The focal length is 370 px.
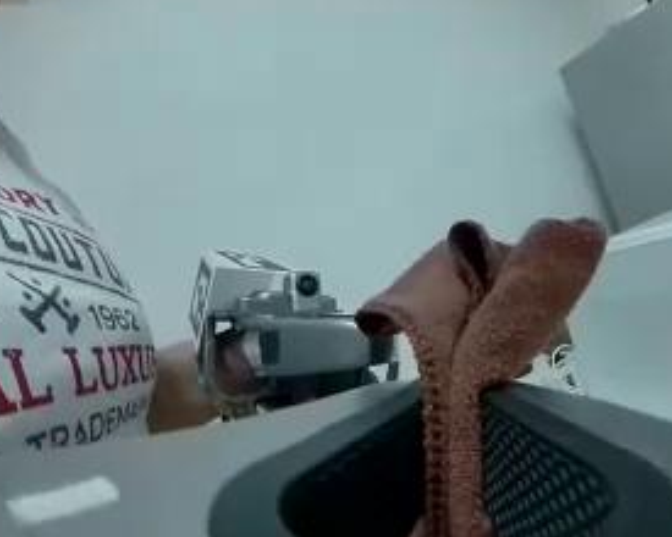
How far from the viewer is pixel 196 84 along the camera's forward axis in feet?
2.886

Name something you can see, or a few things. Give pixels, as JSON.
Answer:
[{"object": "cloth", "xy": [480, 367]}]

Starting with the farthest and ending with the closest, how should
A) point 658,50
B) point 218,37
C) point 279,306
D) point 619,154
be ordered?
point 218,37
point 619,154
point 658,50
point 279,306

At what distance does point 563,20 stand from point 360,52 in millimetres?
834

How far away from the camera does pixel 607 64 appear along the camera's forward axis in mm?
665

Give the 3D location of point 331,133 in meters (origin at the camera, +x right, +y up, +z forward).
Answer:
(-0.023, 0.327, 0.886)

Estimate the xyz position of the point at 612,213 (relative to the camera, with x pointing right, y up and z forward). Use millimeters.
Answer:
(835, 147, 911)

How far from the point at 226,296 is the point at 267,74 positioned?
78.5 cm

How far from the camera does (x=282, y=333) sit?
20.9 centimetres

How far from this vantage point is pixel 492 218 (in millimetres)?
884

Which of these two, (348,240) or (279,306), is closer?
(279,306)

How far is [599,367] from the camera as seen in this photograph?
0.431 metres

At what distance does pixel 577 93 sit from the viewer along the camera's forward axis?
2.552ft

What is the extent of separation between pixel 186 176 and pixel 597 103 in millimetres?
1046

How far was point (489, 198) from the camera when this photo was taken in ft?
2.919

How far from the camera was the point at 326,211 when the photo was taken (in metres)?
0.867

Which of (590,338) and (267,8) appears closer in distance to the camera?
(590,338)

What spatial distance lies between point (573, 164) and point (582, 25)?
2.190 ft
